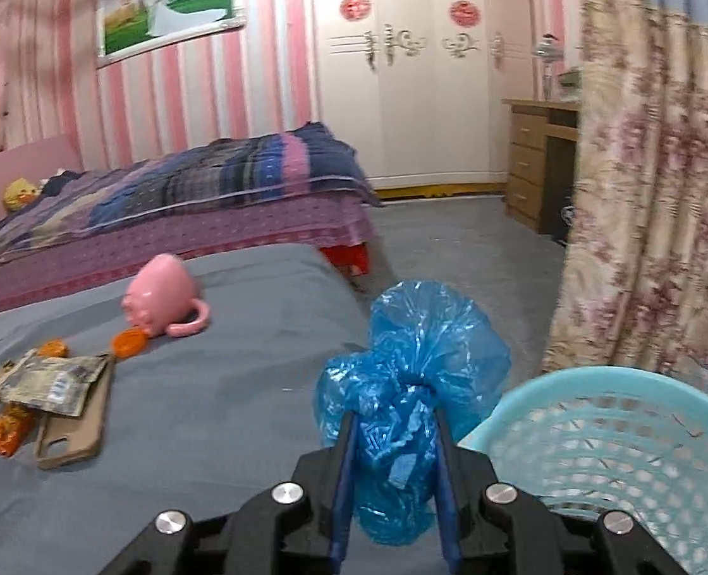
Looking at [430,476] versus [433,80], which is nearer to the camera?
[430,476]

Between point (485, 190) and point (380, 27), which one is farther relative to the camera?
point (485, 190)

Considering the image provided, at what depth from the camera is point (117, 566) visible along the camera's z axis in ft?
0.15

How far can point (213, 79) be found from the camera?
2.69 meters

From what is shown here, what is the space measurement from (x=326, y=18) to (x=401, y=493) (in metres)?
2.72

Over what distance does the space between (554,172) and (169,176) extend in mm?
1802

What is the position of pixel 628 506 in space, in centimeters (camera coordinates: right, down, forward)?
(26.6, 21.2, 26.6)

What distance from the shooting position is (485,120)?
250.8 centimetres

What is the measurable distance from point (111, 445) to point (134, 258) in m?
1.16

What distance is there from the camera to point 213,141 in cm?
278.7

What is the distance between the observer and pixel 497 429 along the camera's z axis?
238 mm

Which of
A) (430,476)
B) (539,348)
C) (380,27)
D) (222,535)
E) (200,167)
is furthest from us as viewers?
(380,27)

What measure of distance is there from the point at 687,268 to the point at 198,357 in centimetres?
95.8

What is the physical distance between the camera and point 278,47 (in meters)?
2.65

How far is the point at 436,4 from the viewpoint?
6.935ft

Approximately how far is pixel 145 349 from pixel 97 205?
1212 millimetres

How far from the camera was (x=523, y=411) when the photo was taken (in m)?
0.26

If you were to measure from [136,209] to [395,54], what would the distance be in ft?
6.38

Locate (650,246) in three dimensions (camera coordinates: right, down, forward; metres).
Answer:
(0.617, -0.100, 0.644)

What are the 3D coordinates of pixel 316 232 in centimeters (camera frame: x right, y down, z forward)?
(-12.5, -18.1, 127.8)

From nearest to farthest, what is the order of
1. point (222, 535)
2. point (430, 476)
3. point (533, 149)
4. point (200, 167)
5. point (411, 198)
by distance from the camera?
point (222, 535) < point (430, 476) < point (200, 167) < point (533, 149) < point (411, 198)

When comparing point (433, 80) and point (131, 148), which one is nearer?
point (433, 80)

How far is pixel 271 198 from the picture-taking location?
121.6 cm
